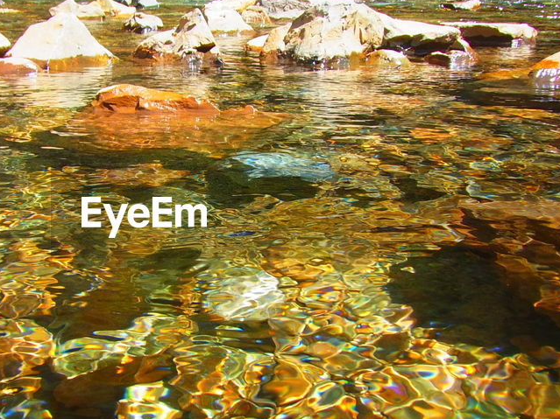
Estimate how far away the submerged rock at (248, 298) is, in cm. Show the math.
Opposite edges: (202, 294), (285, 294)
True size ≈ 22.2 cm
Apparent size = 285 − 202 = 83 px
Focal length ≈ 620 px
Distance = focal length × true size / apparent size = 620 × 22.2 / 83 = 165.8 cm
